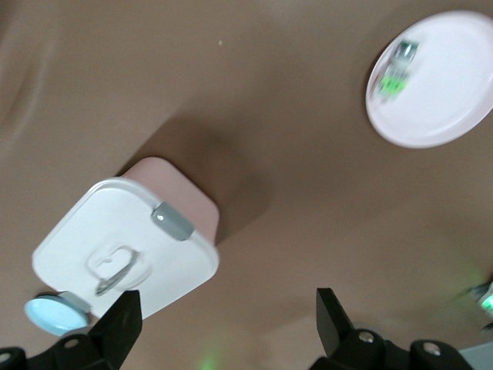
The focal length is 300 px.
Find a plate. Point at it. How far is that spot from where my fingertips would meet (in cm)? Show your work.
Where the fingertips would meet: pixel (228, 294), depth ≈ 16.4 cm
Plate: pixel (445, 98), depth ≈ 44.6 cm
Ahead = object depth - fingertip depth = 44.6 - 16.4 = 28.2 cm
Right of the fingertips ≈ 30.9 cm
Down from the fingertips ≈ -19.3 cm
Total distance = √(ahead² + right² + down²) = √(28.2² + 30.9² + (-19.3)²) = 46.1 cm
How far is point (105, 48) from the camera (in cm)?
47.9
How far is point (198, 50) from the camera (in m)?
0.46
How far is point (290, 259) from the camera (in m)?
0.67
